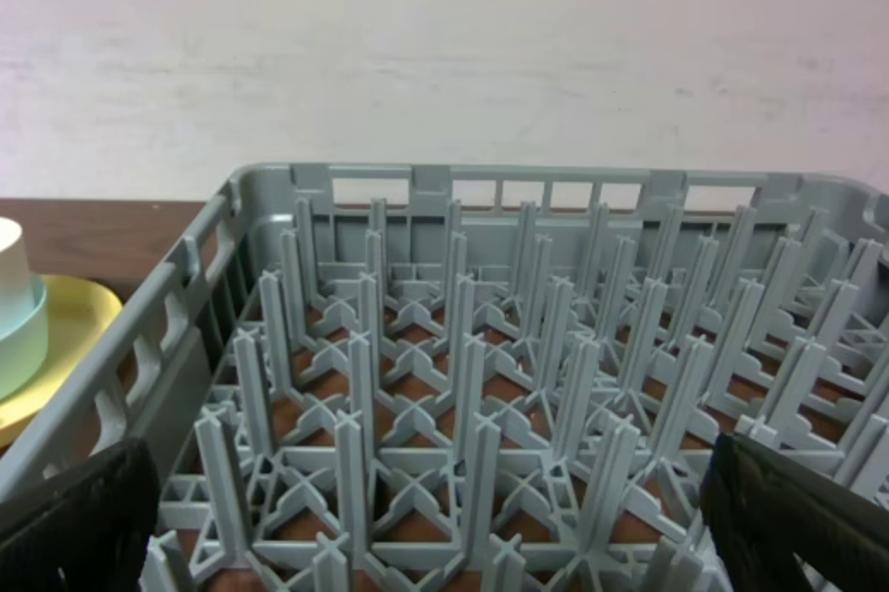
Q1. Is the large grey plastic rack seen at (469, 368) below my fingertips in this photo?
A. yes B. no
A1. B

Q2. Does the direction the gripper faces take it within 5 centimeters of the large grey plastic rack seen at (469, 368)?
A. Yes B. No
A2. B

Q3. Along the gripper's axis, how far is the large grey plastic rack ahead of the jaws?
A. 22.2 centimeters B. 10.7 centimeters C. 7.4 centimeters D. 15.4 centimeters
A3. D

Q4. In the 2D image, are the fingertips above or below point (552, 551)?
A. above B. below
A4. A

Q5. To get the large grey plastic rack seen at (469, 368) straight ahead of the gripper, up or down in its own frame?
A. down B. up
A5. A

